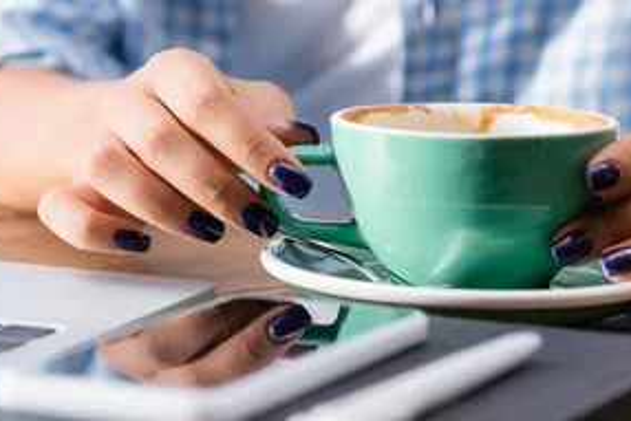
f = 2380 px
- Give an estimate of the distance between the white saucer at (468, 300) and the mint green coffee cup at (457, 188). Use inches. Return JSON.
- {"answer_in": 1.9}
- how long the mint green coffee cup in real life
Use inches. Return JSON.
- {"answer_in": 4.7}
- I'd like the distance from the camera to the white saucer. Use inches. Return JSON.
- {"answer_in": 34.2}
